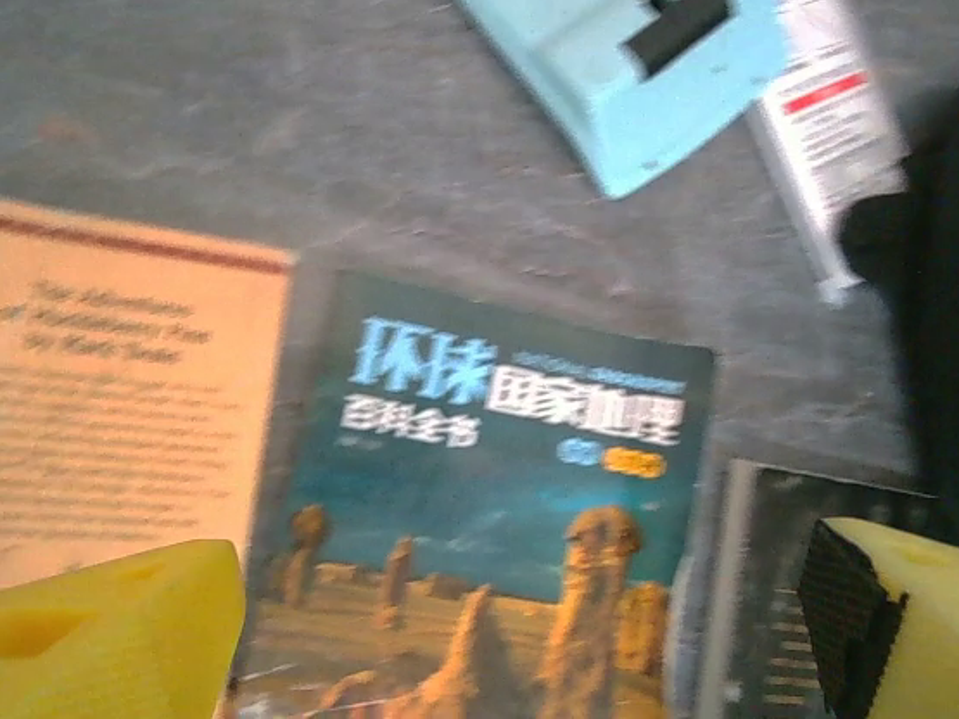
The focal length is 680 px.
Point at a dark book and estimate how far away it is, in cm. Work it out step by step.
Position in the image: (496, 476)
Edge pixels: (291, 491), (672, 574)
Span in the image = √((672 − 291)² + (574 − 491)²) = 390 px
Physical span ≈ 15.0 cm
Distance = focal length × physical span / span in the image = 680 × 15.0 / 390 = 26.2 cm
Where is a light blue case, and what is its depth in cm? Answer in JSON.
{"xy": [628, 2], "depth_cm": 28.1}
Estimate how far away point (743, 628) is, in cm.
28.6
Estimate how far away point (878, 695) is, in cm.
7.3
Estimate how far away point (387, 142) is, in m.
0.28
